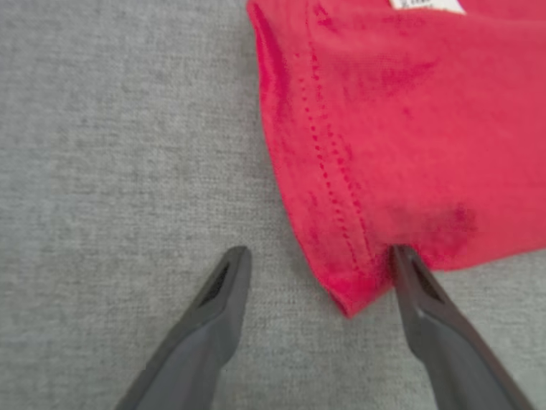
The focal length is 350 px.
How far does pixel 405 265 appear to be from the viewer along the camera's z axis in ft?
0.286

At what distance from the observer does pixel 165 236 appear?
0.317 ft

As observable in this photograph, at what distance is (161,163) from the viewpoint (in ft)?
0.332

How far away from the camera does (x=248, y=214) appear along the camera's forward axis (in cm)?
9.9

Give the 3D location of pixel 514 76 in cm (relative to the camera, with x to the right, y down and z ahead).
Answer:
(8.0, -4.4, 10.9)

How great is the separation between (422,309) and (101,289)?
0.078 m

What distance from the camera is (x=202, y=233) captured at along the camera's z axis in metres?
0.097

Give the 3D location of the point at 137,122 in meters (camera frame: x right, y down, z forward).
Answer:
(-0.036, -0.022, 0.104)

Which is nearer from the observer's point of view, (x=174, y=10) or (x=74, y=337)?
(x=74, y=337)

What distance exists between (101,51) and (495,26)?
0.121 metres

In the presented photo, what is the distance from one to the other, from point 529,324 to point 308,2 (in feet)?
0.391

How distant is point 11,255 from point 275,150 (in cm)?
7.0

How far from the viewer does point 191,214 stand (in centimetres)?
9.8

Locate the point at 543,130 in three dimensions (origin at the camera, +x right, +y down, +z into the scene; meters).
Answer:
(0.089, -0.025, 0.105)

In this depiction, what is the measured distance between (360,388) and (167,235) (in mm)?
67

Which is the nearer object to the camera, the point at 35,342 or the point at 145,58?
the point at 35,342

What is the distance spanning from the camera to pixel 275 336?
94 millimetres

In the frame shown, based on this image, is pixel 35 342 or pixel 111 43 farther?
pixel 111 43

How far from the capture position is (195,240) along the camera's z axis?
3.81 inches

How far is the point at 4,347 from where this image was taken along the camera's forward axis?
8.8 cm

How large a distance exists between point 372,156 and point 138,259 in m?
0.069
